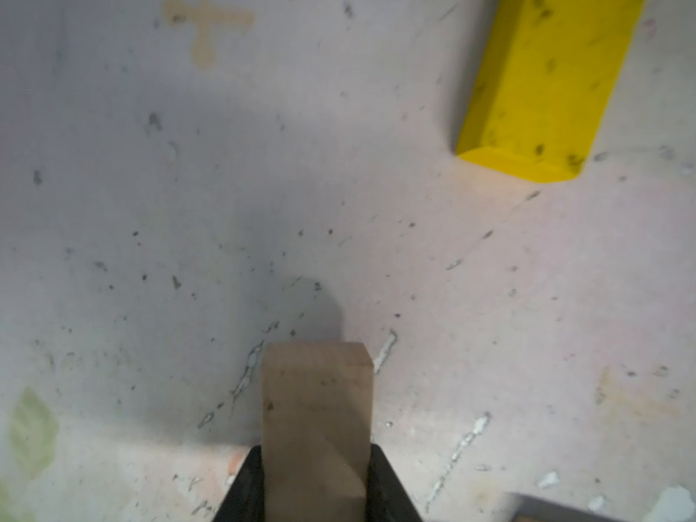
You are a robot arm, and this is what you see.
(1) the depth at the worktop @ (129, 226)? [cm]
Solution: 8.0 cm
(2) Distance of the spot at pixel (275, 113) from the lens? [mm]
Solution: 83 mm
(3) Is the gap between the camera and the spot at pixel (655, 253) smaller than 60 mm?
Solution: no
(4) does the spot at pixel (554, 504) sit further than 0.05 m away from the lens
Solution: yes
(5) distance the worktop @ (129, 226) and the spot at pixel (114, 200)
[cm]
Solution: 0.8 cm
